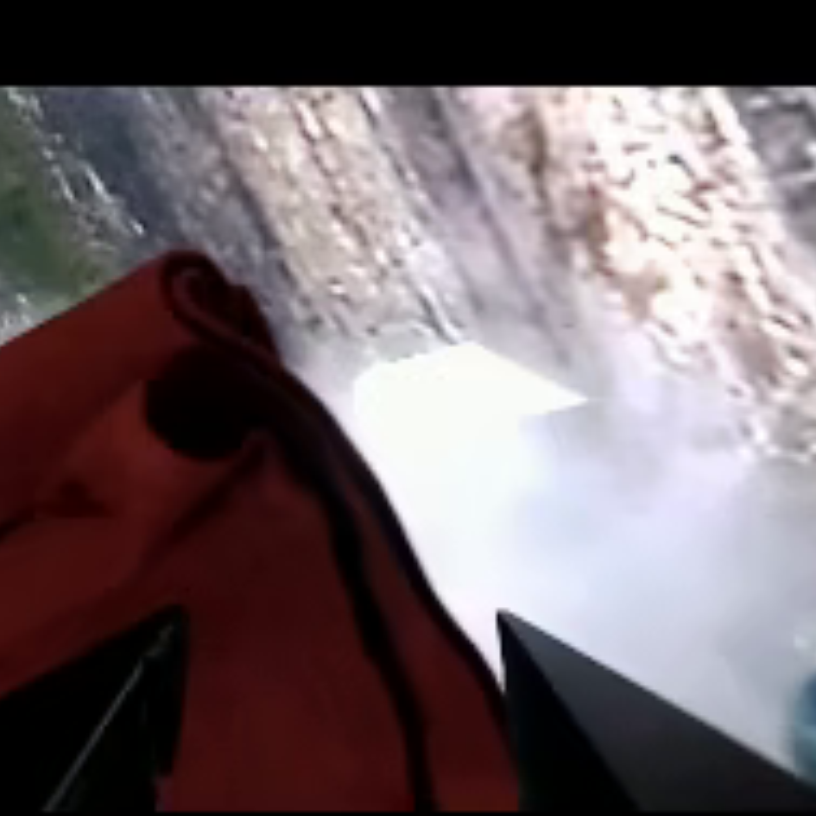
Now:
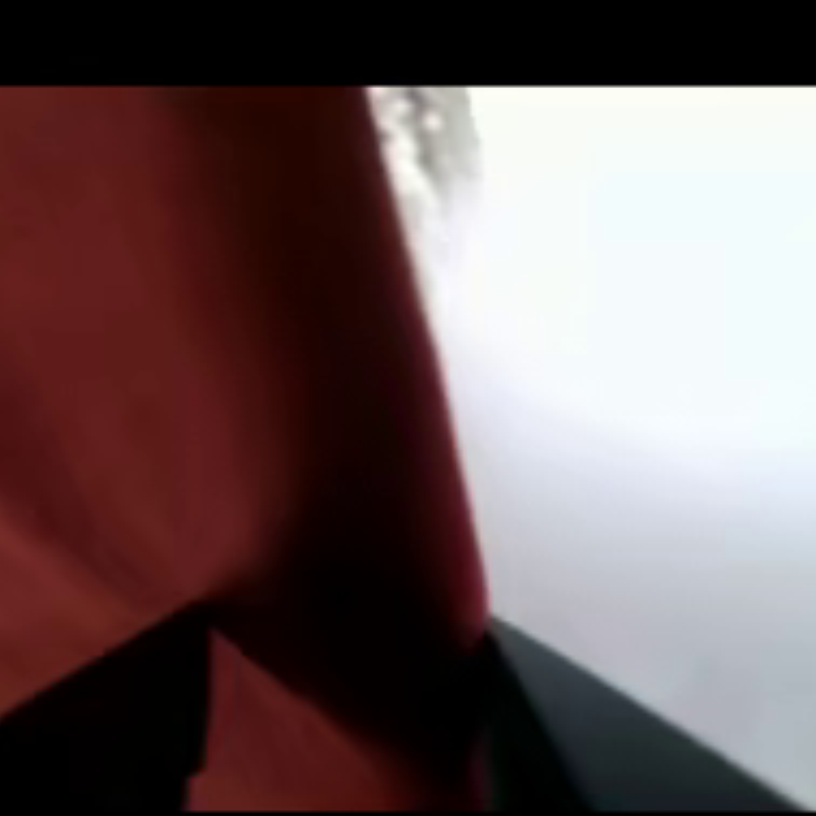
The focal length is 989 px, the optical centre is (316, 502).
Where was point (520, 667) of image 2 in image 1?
on the gripper
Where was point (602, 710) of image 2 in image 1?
on the gripper
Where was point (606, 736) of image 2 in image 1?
on the gripper
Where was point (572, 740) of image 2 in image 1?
on the gripper
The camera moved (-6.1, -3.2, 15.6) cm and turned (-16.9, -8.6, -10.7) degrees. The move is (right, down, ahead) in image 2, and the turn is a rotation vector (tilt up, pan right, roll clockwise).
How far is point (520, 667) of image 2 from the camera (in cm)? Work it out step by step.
Same point in image 1: it moves with the camera, so can't triangulate
Estimated depth ≈ 13.9 cm
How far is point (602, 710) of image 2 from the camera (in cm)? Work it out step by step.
Same point in image 1: it moves with the camera, so can't triangulate
Estimated depth ≈ 12.3 cm
